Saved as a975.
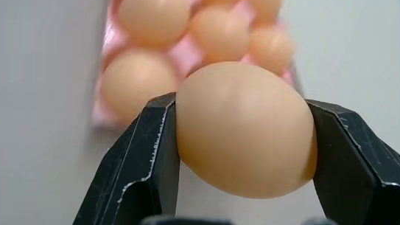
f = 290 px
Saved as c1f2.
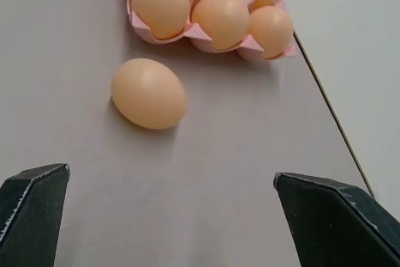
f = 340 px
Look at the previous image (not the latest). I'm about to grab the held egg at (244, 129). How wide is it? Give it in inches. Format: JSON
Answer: {"estimate_in": 1.6}
